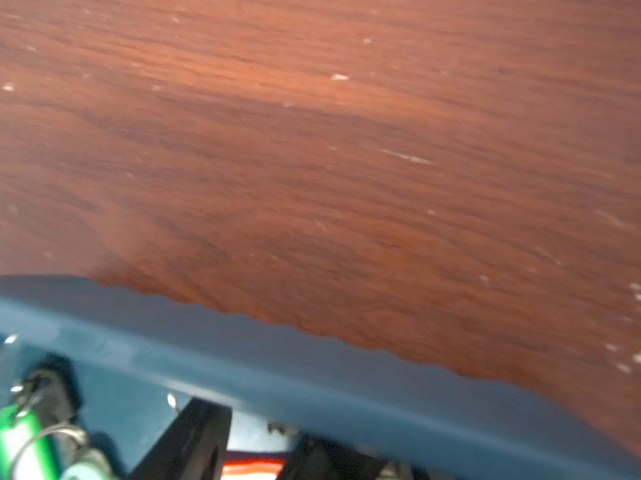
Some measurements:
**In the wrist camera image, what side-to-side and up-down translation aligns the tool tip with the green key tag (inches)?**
left 4.3; down 1.3

